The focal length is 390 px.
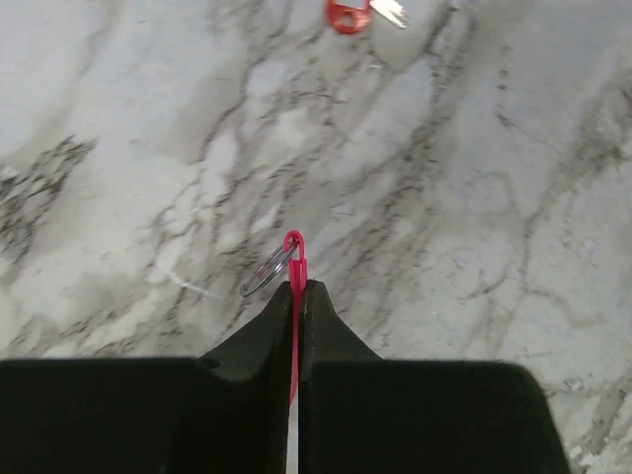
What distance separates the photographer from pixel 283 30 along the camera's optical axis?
0.181m

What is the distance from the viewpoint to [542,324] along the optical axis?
0.210 metres

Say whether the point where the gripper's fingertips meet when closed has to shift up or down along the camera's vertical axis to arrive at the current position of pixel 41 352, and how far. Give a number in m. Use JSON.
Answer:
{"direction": "down", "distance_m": 0.030}

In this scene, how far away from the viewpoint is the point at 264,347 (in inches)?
3.31

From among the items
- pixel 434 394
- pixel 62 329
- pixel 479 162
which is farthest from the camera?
pixel 479 162

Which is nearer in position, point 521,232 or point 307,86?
point 307,86

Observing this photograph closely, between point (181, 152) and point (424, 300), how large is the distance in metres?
0.138

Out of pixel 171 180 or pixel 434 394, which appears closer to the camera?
pixel 434 394

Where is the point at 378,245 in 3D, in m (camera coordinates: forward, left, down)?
(0.193, -0.029, 0.002)

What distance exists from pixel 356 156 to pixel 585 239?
13.7 cm

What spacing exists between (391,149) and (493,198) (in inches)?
2.40

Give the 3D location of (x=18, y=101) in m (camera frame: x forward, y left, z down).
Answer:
(0.165, 0.130, -0.061)

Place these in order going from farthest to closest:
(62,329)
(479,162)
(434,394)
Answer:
(479,162), (62,329), (434,394)

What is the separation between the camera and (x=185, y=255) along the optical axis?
0.178 metres

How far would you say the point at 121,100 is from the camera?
171 mm

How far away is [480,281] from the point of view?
20.3cm

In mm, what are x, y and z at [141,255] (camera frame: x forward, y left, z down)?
(175, 81, 6)

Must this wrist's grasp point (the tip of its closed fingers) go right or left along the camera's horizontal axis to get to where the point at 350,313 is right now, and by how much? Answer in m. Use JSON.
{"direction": "right", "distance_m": 0.022}

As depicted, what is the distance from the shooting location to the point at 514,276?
0.676 ft

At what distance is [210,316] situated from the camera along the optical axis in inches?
7.14

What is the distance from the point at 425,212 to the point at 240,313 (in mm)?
104

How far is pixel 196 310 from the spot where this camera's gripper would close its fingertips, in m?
0.061

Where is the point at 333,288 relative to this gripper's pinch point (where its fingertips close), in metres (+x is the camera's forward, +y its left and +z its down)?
(0.041, -0.014, 0.004)

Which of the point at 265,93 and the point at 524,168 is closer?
the point at 265,93

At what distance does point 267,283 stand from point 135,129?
0.092 meters

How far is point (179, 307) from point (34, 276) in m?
0.063

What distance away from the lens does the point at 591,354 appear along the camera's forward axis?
0.708ft
